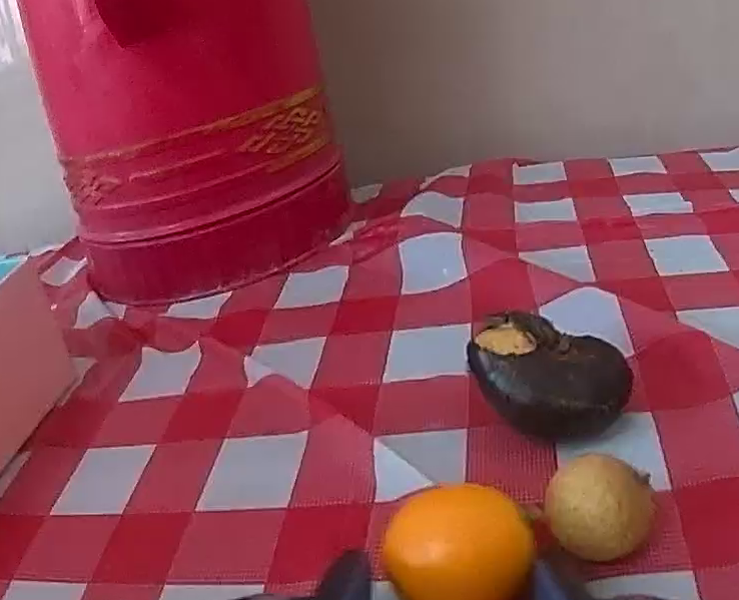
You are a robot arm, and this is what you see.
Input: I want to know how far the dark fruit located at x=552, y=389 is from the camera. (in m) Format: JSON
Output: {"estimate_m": 0.195}
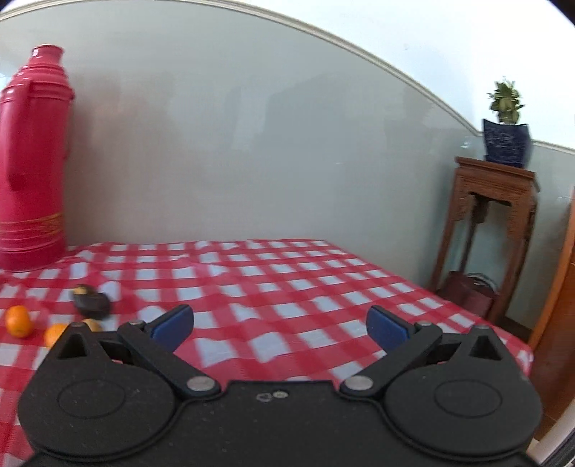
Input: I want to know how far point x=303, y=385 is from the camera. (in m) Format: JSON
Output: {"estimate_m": 0.057}
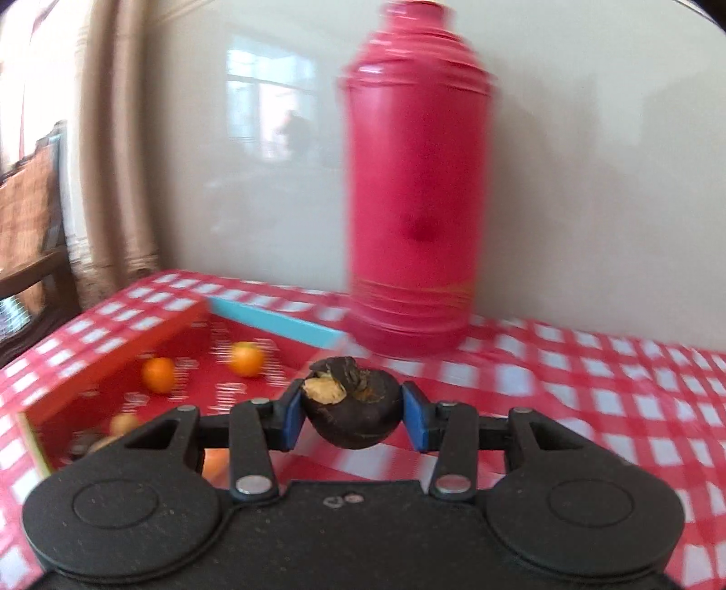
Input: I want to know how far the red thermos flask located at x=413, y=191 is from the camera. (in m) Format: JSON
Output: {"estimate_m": 0.257}
